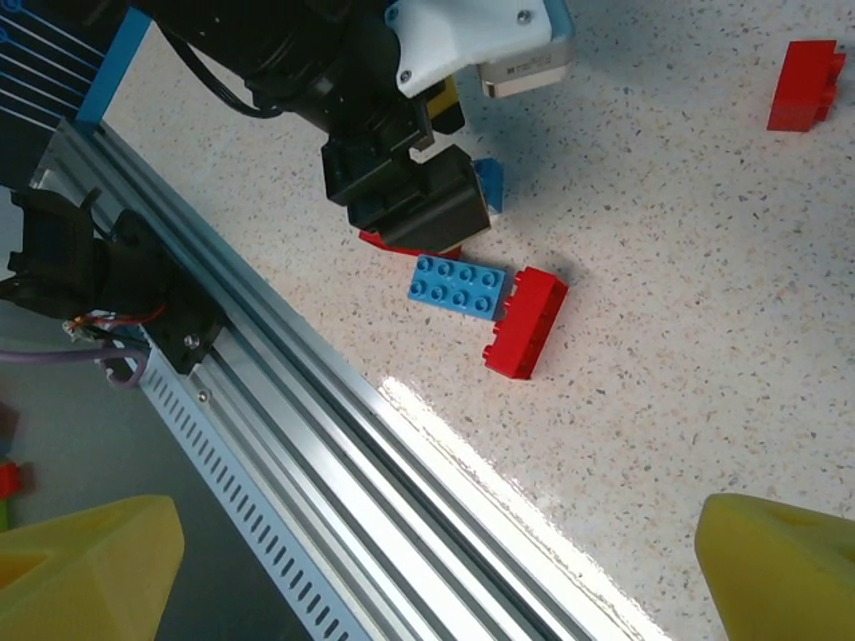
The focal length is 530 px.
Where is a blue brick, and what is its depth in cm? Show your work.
Pixel: (456, 286)
Edge pixels: (451, 310), (463, 262)
Size in the image = √((463 - 451)² + (310 - 262)²) = 49 px
Physical size ≈ 3.2 cm
Depth = focal length × physical size / size in the image = 530 × 3.2 / 49 = 34.6 cm
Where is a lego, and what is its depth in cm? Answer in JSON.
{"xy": [811, 67], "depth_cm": 24.8}
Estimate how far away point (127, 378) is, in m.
0.507
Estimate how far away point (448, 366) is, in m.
0.352
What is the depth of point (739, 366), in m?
0.273
